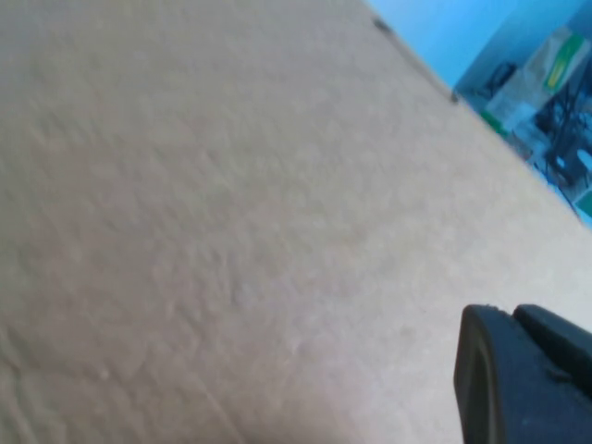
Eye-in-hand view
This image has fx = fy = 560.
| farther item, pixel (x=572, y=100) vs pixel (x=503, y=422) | pixel (x=572, y=100) |
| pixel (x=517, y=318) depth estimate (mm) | 109 |
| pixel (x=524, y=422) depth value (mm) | 76 |
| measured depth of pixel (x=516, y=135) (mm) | 861 |
